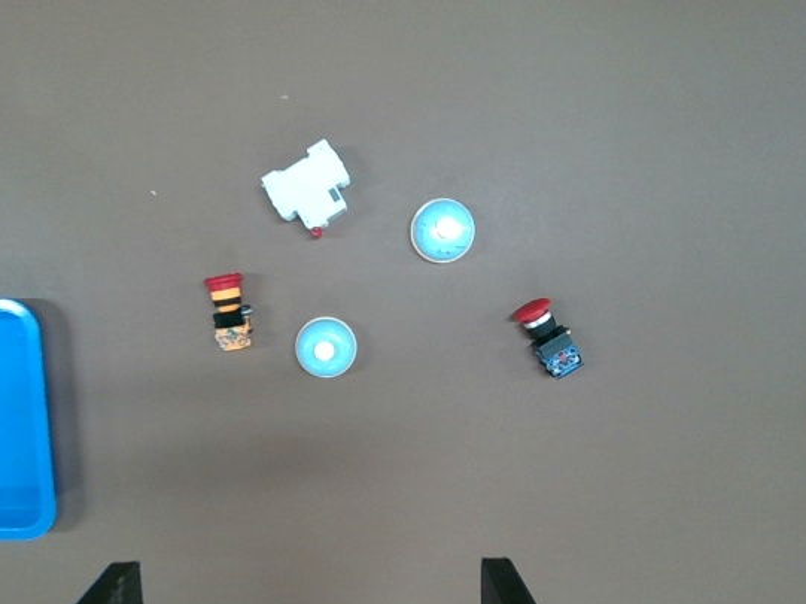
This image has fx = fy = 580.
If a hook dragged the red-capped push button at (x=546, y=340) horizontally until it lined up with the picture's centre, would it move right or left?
left
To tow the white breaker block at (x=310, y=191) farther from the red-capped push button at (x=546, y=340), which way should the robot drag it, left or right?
left
